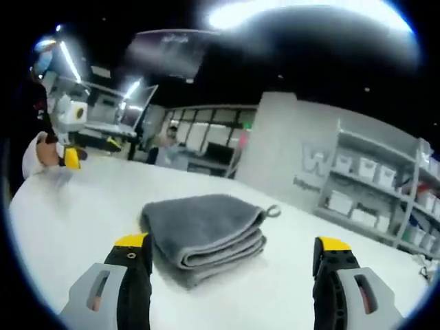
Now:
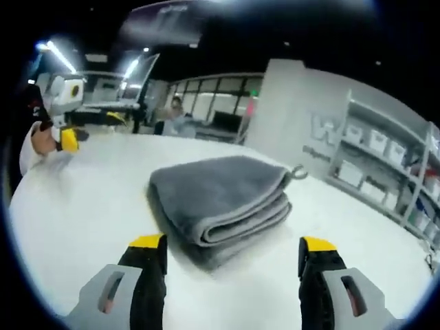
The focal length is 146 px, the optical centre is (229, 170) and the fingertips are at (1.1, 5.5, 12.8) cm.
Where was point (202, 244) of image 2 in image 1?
[182, 267]
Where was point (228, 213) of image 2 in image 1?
[206, 244]
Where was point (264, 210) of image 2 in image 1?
[239, 243]
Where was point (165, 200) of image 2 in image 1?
[155, 230]
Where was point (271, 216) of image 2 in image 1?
[244, 248]
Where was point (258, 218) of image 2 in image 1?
[233, 250]
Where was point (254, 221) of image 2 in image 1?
[229, 252]
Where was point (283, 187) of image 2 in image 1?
[258, 224]
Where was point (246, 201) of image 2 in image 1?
[223, 235]
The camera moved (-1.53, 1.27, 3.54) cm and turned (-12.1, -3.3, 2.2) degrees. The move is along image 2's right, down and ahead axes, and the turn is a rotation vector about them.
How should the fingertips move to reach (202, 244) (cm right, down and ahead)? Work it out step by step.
Same point in image 1: (182, 267)
Lens distortion: too large to triangulate
Depth ≈ 11.4 cm
Right of the camera ≈ -2.3 cm
Down from the camera ≈ 6.4 cm
Offset = (right, down, depth) − fingertips = (-2.3, 6.4, 11.4) − (1.1, 5.5, 12.8) = (-3.4, 0.9, -1.4) cm
Between the fingers? maybe
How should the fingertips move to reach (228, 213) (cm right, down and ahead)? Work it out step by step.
Same point in image 1: (206, 244)
Lens distortion: too large to triangulate
Depth ≈ 14.4 cm
Right of the camera = (x − centre x) × depth ÷ focal length = (228 − 229) × 14.4 ÷ 146 = -0.1 cm
Down from the camera = (y − centre y) × depth ÷ focal length = (213 − 170) × 14.4 ÷ 146 = 4.2 cm
Offset = (right, down, depth) − fingertips = (-0.1, 4.2, 14.4) − (1.1, 5.5, 12.8) = (-1.2, -1.3, 1.6) cm
Between the fingers? no
